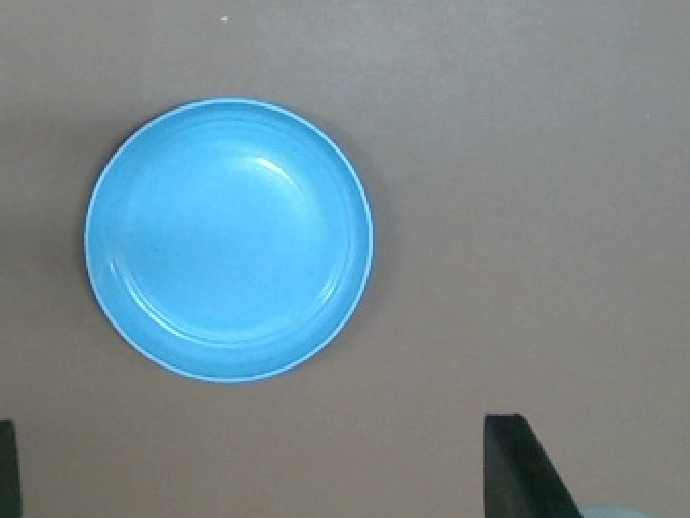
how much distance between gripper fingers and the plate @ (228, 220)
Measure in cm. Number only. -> 39.8
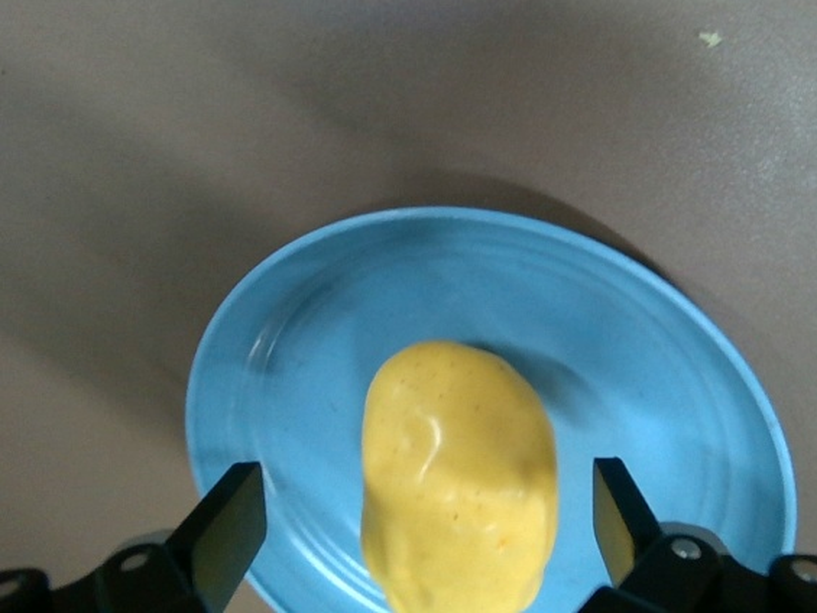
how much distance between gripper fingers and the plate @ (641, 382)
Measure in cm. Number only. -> 7.1
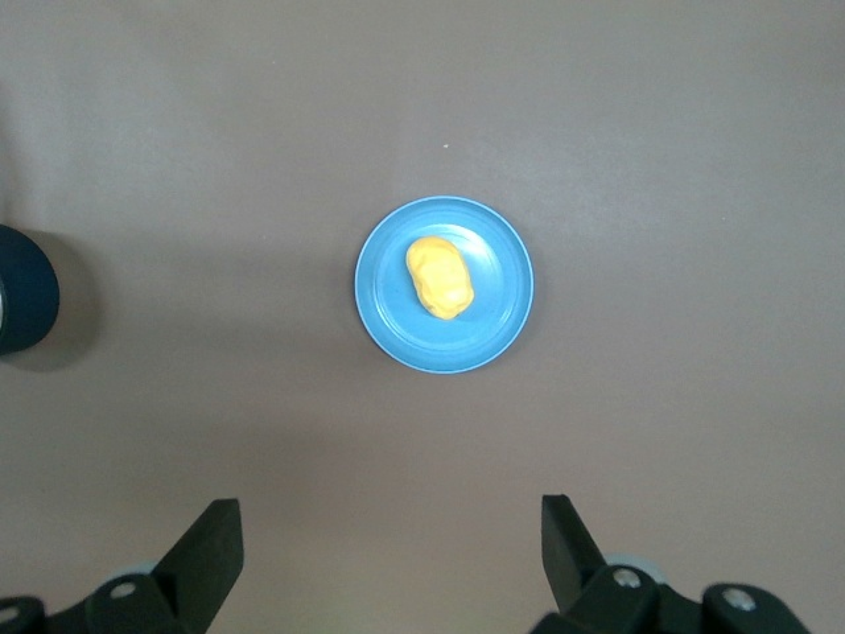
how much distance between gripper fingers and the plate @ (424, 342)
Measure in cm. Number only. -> 43.0
